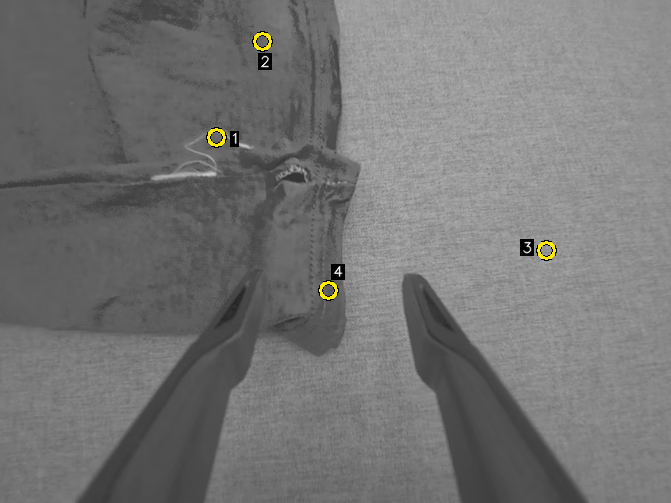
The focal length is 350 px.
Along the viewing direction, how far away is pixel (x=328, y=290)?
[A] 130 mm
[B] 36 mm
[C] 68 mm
[A] 130 mm
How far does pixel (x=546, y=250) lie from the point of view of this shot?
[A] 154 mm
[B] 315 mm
[A] 154 mm
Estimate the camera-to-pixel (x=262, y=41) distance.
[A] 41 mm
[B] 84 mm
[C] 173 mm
[C] 173 mm
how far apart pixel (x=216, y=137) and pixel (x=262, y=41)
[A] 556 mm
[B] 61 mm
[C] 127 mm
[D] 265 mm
[B] 61 mm
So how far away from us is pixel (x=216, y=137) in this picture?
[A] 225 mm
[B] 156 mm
[B] 156 mm
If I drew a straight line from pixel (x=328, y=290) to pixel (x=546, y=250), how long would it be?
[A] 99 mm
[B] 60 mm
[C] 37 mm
[A] 99 mm
